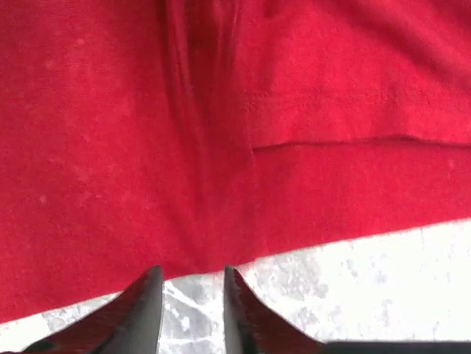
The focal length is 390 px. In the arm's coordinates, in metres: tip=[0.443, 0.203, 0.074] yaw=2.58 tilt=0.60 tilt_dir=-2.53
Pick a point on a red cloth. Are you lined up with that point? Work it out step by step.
Red cloth: at (30, 141)
Going straight down, the gripper lands at: (170, 235)
Error right in the image ≈ -0.060 m
Error up in the image ≈ 0.048 m
Image right, in the arm's axes = (cos(yaw), sin(yaw)) = (cos(2.58), sin(2.58)) = (-0.846, 0.533)
Image up, in the arm's axes = (-sin(yaw), cos(yaw)) = (-0.533, -0.846)
Move = error right × image right + error up × image up = -0.060 × (-0.846, 0.533) + 0.048 × (-0.533, -0.846) = (0.025, -0.073) m
Goal = tip + move = (0.443, 0.203) + (0.025, -0.073) = (0.468, 0.130) m
Length of the move = √(0.025² + (-0.073)²) = 0.077 m
Lined up (within 0.02 m)? 0.077 ≥ 0.02, so no
